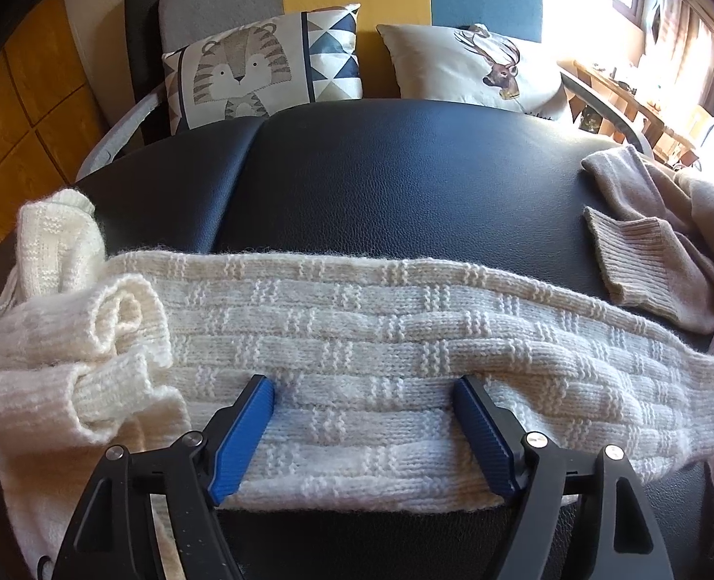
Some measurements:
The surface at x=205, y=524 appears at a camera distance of 3.9 centimetres.
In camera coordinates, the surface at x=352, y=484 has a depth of 8.2 centimetres.
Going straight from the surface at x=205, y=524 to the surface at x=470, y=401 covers 8.9 centimetres.
